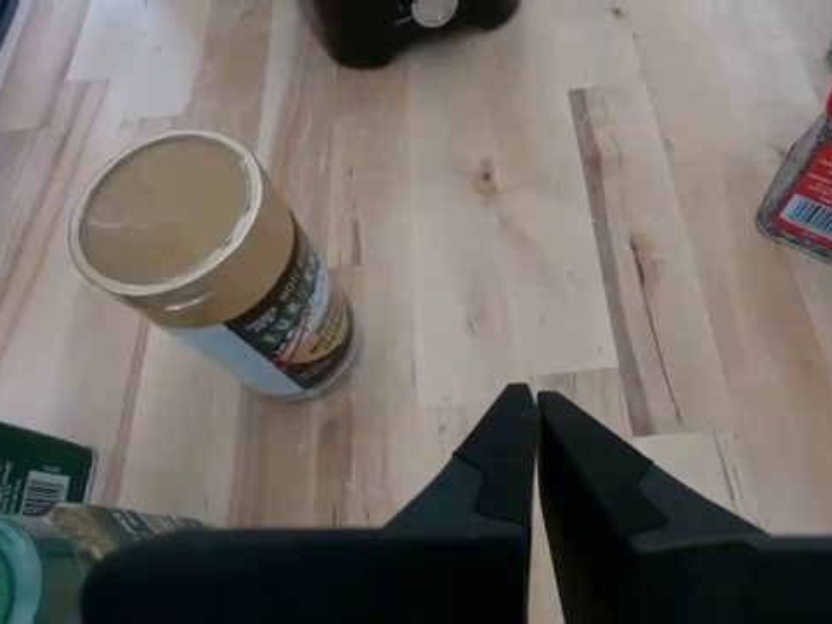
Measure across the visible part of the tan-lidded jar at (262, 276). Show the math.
Real size: about 11.0 cm
Endpoints: (101, 171), (356, 338)
Size in pixels = sqrt((356 - 101)^2 + (338 - 171)^2) = 305 px
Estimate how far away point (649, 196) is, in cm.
28.2
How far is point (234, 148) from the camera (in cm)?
17.1
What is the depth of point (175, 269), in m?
0.16
